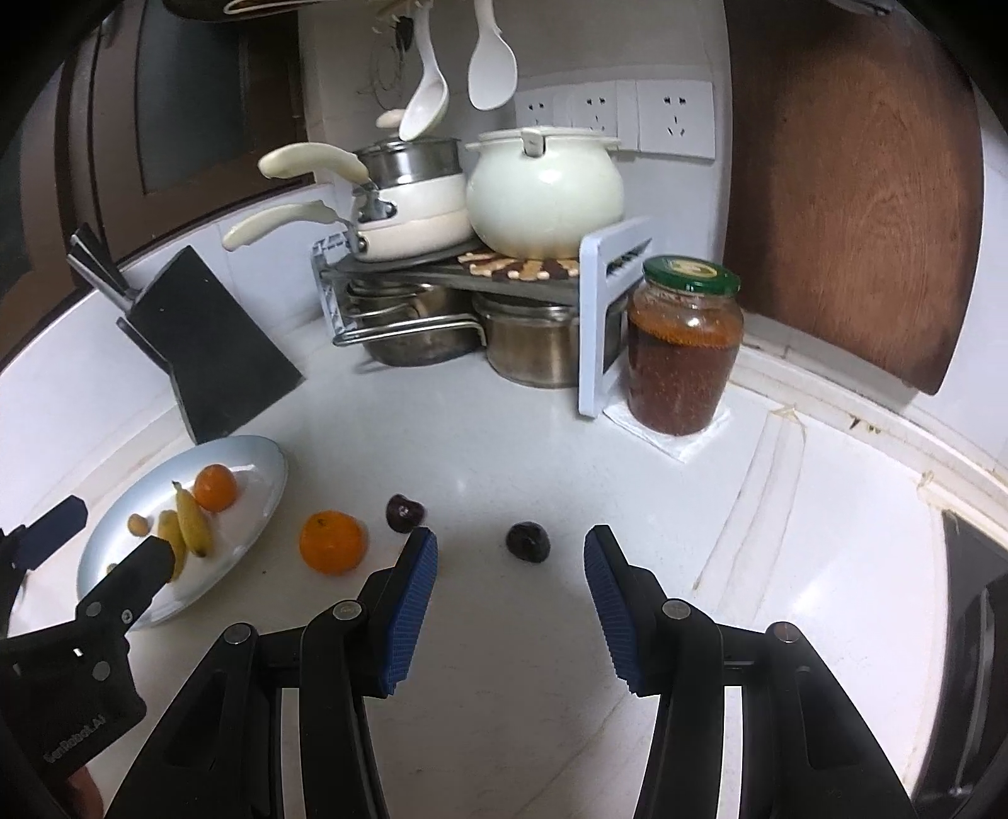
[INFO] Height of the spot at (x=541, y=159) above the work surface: 232 mm.
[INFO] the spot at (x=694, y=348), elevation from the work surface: 96 mm.
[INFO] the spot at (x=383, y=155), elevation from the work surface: 261 mm.
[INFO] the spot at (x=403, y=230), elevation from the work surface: 169 mm.
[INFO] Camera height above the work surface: 227 mm.
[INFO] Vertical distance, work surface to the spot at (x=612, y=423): 0 mm.
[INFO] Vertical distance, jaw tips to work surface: 117 mm.
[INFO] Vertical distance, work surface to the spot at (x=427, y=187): 214 mm.
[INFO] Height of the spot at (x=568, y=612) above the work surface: 0 mm.
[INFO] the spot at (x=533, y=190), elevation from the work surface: 203 mm.
